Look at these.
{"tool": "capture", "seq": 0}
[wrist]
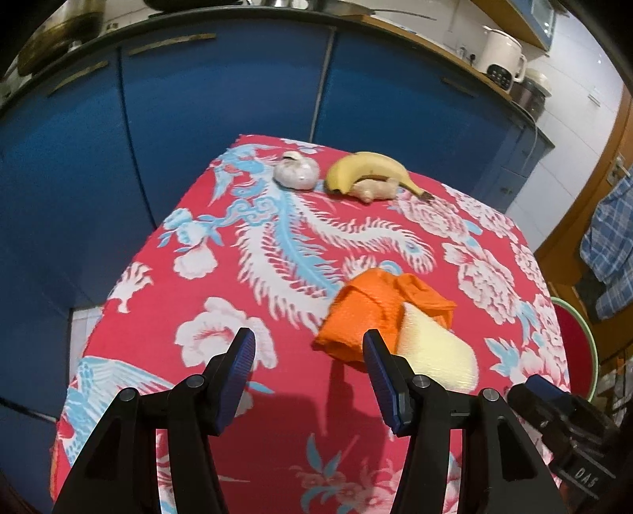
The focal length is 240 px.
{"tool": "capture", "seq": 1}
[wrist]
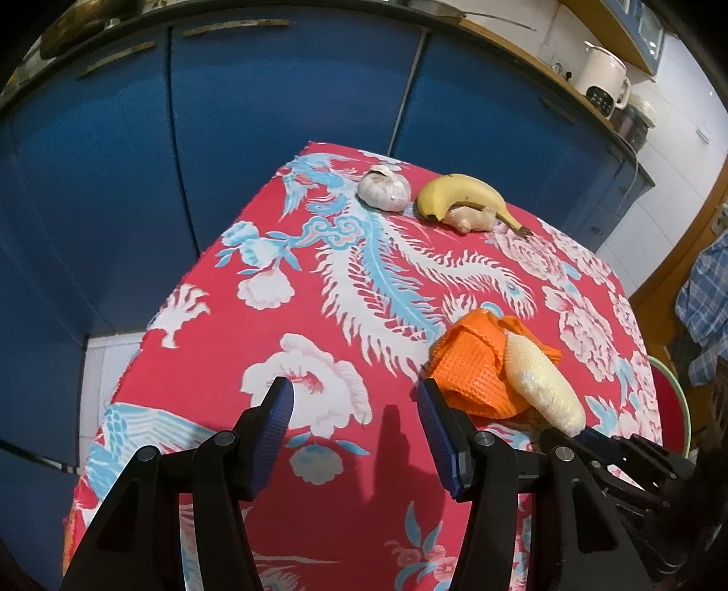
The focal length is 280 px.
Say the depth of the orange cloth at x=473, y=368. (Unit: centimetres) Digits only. 13.8
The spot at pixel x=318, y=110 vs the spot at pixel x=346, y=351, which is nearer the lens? spot at pixel x=346, y=351
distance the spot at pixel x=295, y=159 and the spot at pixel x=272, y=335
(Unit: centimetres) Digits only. 26.1
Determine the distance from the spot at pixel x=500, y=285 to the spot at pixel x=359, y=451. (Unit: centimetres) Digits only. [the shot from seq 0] 26.5
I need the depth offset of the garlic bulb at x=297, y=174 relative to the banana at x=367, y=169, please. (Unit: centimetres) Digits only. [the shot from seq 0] -4.8
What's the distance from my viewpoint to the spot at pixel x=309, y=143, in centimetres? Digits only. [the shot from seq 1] 36.6
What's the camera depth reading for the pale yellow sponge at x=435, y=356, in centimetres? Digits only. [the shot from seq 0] 13.6
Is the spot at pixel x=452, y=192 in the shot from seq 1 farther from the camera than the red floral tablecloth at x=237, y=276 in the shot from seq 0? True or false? true
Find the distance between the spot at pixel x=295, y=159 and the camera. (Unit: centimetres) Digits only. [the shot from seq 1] 32.0
